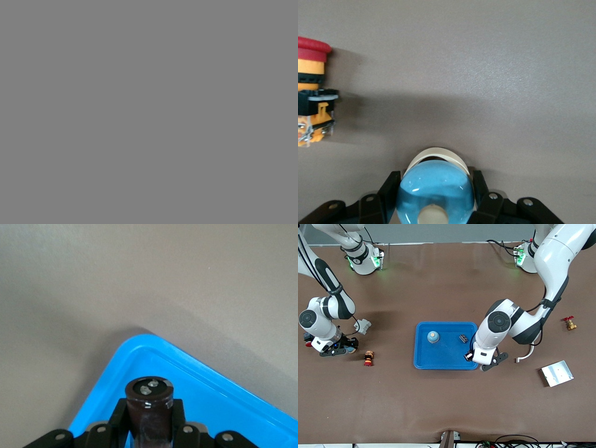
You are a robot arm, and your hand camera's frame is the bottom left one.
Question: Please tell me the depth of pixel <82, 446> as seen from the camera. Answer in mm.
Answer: I'd estimate 113 mm.

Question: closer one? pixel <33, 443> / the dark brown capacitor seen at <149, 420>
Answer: Pixel <33, 443> is closer.

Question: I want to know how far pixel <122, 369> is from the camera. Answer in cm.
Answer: Pixel <122, 369> sits about 25.8 cm away.

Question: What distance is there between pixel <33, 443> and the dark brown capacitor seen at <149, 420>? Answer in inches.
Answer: It comes to 2.3 in.

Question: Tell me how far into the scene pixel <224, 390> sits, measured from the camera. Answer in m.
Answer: It's 0.264 m away.

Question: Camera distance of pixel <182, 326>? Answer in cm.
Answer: 27.9 cm from the camera.

